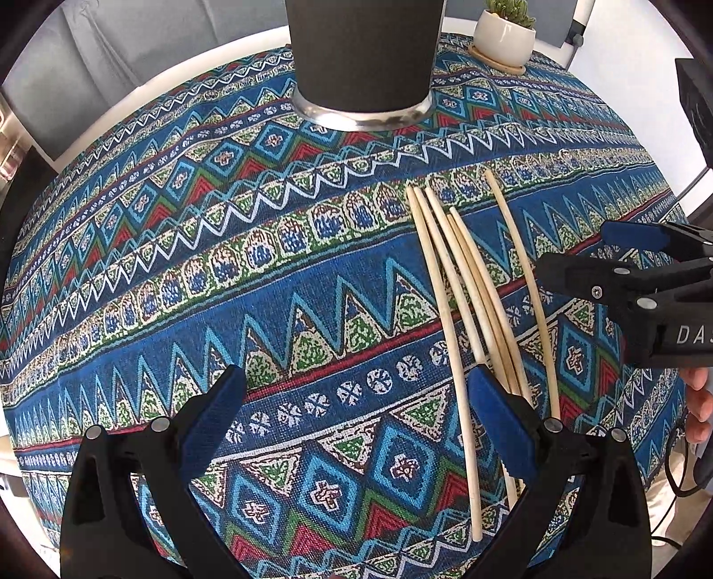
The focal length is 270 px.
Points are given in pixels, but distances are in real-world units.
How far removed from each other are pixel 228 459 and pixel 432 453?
94mm

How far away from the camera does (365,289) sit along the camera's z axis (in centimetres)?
12.8

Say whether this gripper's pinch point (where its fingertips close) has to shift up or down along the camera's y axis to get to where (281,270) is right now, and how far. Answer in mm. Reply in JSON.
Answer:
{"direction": "up", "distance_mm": 44}

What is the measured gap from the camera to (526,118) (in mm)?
184

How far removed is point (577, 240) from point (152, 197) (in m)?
0.303

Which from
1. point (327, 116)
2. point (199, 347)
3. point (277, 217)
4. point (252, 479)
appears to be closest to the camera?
point (252, 479)

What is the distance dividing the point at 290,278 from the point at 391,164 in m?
0.092

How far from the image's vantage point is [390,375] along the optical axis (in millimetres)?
115

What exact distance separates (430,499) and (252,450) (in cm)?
8.5

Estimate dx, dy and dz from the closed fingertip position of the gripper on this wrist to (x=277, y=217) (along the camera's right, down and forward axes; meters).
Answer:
(-0.042, -0.074, 0.010)

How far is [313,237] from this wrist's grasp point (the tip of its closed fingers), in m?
0.066

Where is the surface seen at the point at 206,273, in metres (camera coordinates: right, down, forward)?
(-0.079, -0.009, 0.131)

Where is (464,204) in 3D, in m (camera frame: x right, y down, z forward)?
(0.063, -0.050, 0.146)

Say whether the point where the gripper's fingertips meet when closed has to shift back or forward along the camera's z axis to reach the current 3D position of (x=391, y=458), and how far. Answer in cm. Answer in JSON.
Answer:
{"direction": "back", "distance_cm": 2.8}

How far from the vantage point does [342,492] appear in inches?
3.84

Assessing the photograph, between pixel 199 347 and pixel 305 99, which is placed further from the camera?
pixel 305 99

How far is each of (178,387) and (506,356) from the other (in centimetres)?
16.2

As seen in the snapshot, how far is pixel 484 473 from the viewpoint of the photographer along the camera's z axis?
3.84 inches

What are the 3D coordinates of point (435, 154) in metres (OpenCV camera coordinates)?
(0.051, -0.088, 0.157)

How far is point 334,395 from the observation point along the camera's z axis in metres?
0.113

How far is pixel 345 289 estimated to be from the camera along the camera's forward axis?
0.422 feet

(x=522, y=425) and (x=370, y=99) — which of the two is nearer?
(x=522, y=425)

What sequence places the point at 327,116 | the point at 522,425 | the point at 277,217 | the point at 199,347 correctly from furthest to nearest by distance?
1. the point at 327,116
2. the point at 277,217
3. the point at 199,347
4. the point at 522,425

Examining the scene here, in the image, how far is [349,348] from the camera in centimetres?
11.9

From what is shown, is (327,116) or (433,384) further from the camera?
(327,116)

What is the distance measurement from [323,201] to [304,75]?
102 millimetres

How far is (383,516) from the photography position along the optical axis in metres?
0.092
